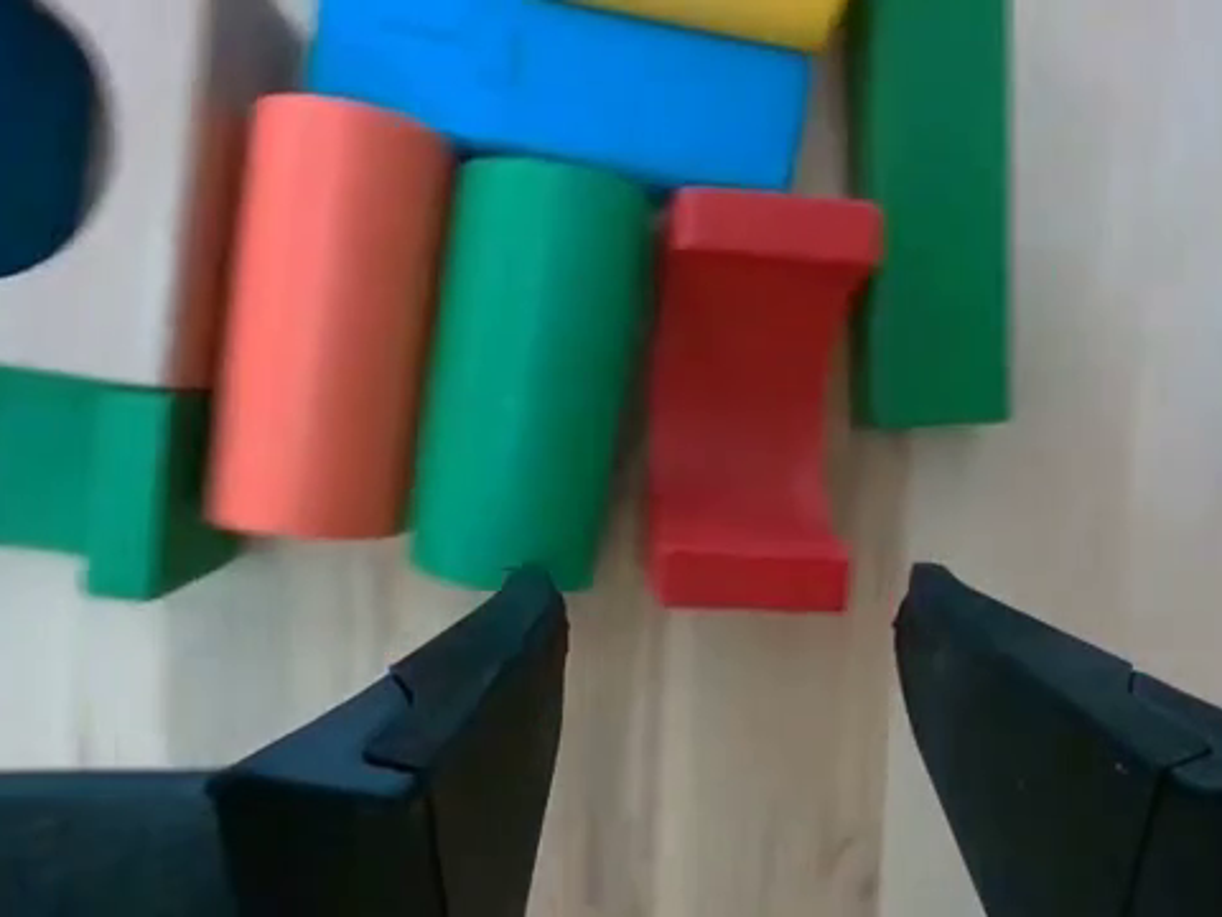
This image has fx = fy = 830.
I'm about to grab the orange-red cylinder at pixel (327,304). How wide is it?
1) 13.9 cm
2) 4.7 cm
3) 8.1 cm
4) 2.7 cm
4) 2.7 cm
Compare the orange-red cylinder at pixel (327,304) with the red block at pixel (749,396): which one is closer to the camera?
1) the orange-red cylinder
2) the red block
1) the orange-red cylinder
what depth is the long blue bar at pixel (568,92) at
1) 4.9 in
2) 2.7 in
1) 4.9 in
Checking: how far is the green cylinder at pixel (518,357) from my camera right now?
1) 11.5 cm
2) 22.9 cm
1) 11.5 cm
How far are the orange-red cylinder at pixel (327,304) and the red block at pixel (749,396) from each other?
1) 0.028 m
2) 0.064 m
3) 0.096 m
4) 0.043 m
2) 0.064 m
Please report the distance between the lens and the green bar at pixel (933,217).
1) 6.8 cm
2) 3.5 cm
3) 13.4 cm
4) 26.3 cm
3) 13.4 cm
